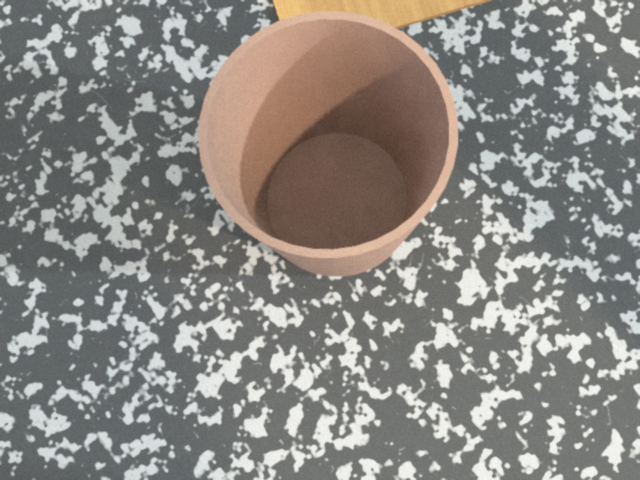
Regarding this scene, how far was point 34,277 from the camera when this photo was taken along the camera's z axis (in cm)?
52.9

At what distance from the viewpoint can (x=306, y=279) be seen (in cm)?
52.3

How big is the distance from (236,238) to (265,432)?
0.257 feet

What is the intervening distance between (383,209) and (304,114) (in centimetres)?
4.9

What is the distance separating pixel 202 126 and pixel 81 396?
0.432 ft

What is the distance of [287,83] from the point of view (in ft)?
1.602

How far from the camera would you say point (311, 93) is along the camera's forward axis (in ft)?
1.644

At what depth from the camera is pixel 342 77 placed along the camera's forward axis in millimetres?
491

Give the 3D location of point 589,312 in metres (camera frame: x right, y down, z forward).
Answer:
(0.105, 0.028, 0.514)

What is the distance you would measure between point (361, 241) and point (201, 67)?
101 millimetres

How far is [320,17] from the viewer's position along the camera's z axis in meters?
0.456

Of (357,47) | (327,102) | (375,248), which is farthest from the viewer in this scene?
(327,102)

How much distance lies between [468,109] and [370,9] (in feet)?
0.193

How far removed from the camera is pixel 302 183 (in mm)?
528

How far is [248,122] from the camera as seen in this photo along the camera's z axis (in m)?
0.487

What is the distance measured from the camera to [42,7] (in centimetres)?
55.7

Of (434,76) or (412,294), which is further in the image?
(412,294)

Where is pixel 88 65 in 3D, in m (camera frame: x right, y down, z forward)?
(-0.096, -0.073, 0.550)

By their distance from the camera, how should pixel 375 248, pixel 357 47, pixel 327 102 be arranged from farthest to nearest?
pixel 327 102 > pixel 357 47 > pixel 375 248

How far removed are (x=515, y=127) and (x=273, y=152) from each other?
0.099 m

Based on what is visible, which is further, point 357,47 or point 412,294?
point 412,294

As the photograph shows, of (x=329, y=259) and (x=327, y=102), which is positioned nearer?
(x=329, y=259)

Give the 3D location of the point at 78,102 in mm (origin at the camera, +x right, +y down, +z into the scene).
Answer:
(-100, -57, 546)
